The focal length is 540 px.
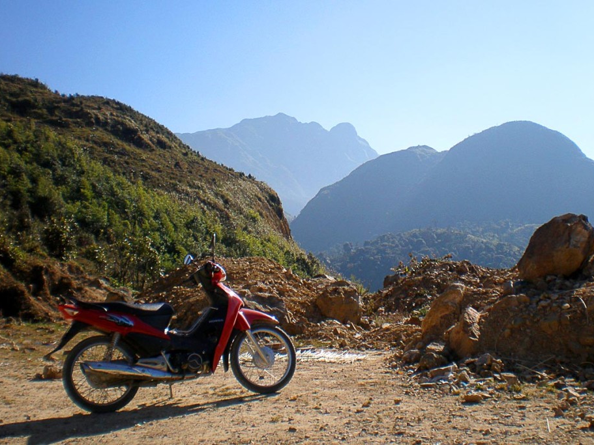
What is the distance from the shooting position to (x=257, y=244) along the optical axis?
3217 centimetres

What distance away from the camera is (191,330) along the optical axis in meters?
5.03

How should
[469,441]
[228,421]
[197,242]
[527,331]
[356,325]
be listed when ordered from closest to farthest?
[469,441], [228,421], [527,331], [356,325], [197,242]

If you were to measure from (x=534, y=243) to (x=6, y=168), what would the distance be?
21.6 meters

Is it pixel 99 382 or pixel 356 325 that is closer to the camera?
pixel 99 382

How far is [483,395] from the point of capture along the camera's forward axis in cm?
446

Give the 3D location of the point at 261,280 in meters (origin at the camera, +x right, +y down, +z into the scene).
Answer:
(-0.74, 1.20, 11.19)

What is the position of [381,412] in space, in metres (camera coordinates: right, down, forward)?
(0.67, 1.50, 4.28)

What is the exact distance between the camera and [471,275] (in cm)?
1126

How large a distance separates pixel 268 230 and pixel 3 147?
18.7 m

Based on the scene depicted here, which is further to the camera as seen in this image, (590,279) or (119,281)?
(119,281)

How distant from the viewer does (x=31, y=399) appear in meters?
5.13

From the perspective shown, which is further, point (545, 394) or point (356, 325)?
point (356, 325)

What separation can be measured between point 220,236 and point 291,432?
27260 millimetres

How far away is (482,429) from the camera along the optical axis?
12.2 feet

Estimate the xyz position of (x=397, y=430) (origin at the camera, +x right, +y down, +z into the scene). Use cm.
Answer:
(70, 145, 377)

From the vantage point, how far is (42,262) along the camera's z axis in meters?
12.2

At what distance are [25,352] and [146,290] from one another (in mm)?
4613

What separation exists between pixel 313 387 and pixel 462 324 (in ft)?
5.87

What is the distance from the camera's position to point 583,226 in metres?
7.09

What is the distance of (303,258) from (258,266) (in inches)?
833

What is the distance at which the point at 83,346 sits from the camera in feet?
15.4

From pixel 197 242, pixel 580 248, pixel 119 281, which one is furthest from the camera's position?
pixel 197 242
